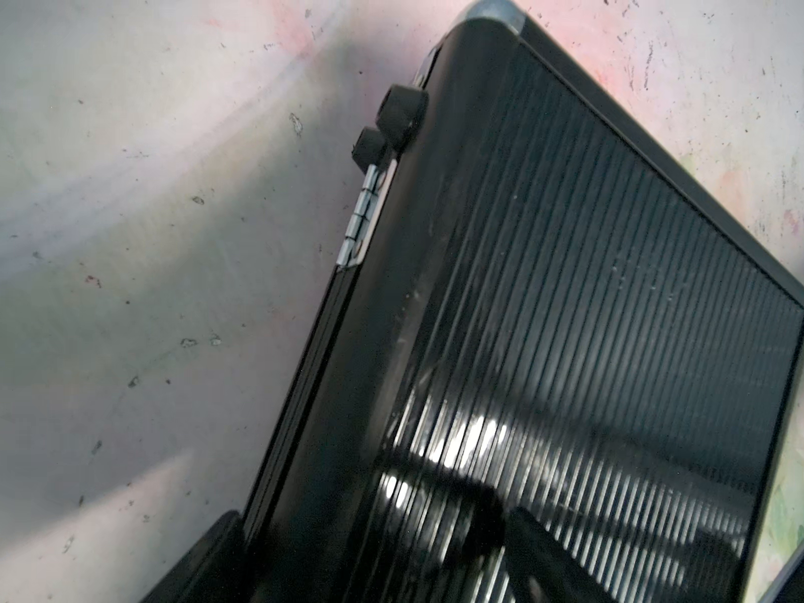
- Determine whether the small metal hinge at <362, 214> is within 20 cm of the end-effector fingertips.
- yep
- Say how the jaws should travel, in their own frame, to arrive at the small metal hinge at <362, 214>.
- 0.5 cm left, 6.6 cm up, 4.0 cm forward
